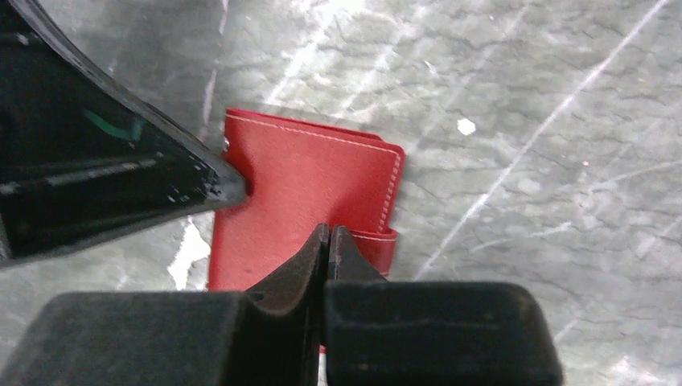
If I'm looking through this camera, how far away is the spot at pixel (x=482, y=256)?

166 millimetres

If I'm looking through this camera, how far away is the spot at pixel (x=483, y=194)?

160 millimetres

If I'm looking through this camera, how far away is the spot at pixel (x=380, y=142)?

155 millimetres

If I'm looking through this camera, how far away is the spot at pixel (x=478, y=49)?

148 millimetres

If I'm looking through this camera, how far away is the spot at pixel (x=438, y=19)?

146 millimetres

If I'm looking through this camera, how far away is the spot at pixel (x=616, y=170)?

153 millimetres

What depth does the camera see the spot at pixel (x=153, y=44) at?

159 millimetres

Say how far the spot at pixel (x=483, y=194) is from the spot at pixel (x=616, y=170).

58 millimetres

